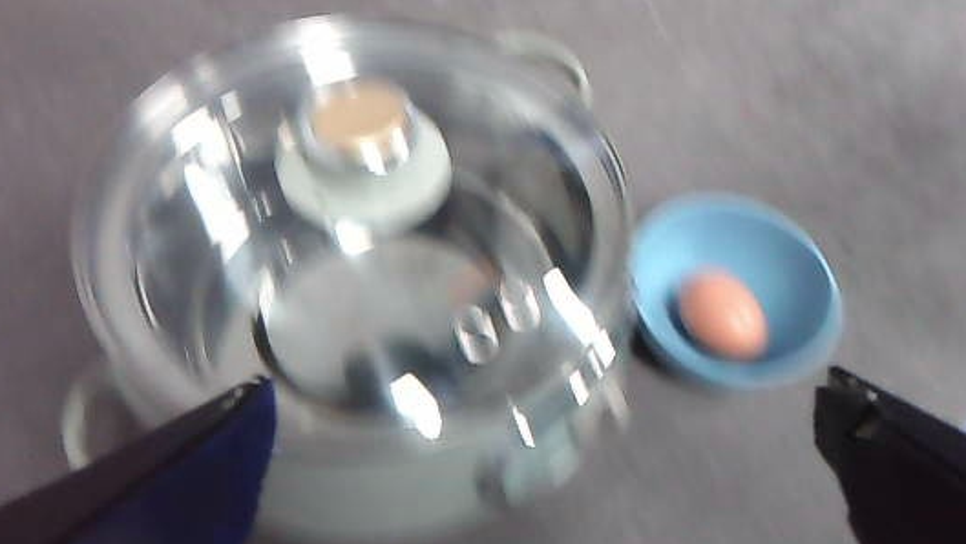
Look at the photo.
The up/down move of the end effector in its own frame that lines it up with the steamer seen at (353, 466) is 4.7 inches down.
The gap between the jaw tips and the egg is about 14.0 inches.
Only counting the approach direction, the steamer is forward of the fingertip plane by 5.7 inches.
The separation between the fingertips and the plate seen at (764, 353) measures 14.4 inches.
Relative to the gripper, the steamer is on the left.
